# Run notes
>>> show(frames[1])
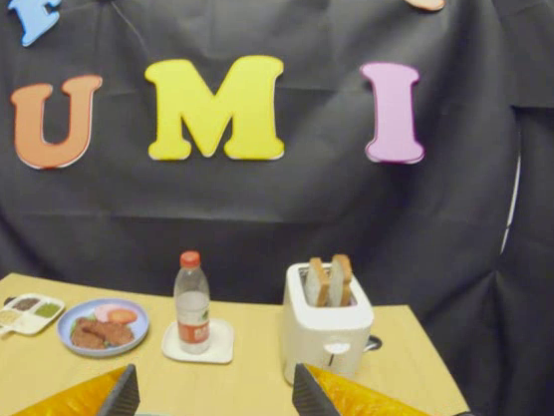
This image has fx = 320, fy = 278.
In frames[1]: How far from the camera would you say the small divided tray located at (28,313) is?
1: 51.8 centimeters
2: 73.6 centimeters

1

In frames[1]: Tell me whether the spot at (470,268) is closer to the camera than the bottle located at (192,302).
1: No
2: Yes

1

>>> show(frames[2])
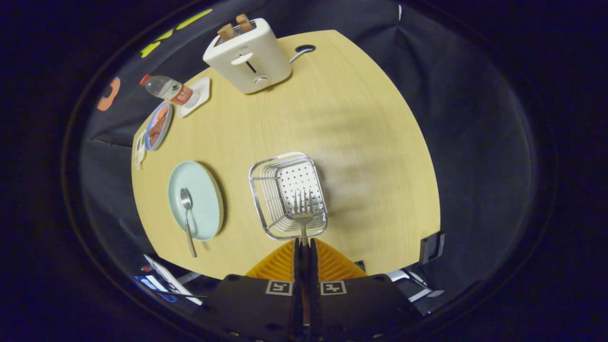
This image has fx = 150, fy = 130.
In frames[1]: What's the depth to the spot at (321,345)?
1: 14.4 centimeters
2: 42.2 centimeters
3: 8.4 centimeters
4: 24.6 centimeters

2

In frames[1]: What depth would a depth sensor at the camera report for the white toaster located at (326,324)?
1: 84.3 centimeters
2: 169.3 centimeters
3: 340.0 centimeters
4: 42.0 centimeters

4

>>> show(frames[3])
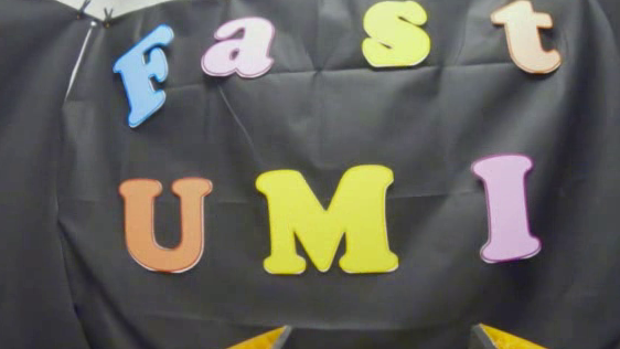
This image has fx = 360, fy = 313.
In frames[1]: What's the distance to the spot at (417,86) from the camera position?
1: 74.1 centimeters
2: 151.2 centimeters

1

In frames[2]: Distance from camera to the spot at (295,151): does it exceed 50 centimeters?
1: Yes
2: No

2

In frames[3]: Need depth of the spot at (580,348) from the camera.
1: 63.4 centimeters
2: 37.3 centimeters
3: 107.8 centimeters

1

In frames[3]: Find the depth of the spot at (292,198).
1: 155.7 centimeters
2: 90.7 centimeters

2

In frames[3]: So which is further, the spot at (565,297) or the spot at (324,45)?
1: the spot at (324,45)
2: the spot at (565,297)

1

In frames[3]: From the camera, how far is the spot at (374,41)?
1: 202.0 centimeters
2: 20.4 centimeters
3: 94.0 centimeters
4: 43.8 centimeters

3

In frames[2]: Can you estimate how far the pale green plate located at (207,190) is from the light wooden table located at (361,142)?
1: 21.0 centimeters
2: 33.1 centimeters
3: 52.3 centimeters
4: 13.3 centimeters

2

